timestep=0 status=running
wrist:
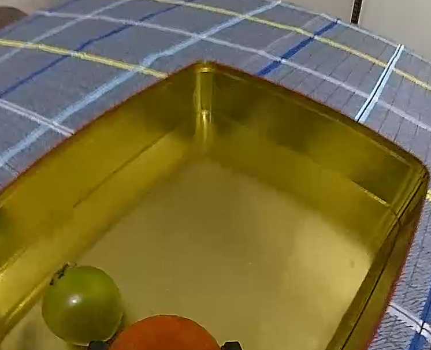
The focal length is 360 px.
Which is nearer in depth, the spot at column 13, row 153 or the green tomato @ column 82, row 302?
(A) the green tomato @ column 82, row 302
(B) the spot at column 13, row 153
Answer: (A) the green tomato @ column 82, row 302
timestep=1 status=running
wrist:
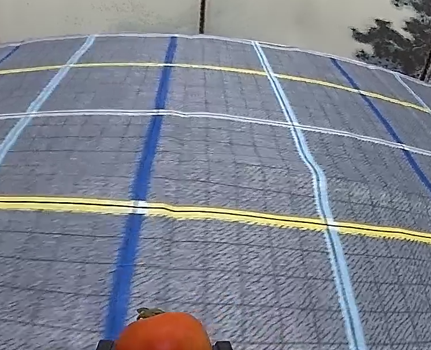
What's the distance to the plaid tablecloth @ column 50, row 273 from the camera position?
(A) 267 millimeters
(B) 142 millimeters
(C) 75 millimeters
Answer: (B) 142 millimeters
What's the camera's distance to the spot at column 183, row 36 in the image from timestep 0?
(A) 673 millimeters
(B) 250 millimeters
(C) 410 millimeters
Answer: (C) 410 millimeters
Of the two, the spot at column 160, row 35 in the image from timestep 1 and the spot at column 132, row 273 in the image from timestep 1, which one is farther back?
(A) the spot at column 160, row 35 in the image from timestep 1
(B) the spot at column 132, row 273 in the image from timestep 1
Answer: (A) the spot at column 160, row 35 in the image from timestep 1
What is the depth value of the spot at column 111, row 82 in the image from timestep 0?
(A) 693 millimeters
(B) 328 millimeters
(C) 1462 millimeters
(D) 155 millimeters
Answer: (B) 328 millimeters
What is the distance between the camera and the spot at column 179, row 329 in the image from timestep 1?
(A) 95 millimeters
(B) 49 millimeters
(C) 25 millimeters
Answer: (A) 95 millimeters
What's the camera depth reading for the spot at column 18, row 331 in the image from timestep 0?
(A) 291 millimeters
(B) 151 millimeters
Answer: (B) 151 millimeters
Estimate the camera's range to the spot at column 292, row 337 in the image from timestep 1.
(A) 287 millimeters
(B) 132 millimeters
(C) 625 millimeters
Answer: (B) 132 millimeters
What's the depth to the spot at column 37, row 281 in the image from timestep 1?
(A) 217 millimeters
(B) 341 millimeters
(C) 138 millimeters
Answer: (C) 138 millimeters
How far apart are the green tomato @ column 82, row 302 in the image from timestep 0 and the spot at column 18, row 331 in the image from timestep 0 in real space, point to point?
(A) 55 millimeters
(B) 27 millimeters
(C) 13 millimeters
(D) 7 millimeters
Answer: (A) 55 millimeters
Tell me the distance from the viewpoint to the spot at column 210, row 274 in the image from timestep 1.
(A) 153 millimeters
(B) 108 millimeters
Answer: (A) 153 millimeters
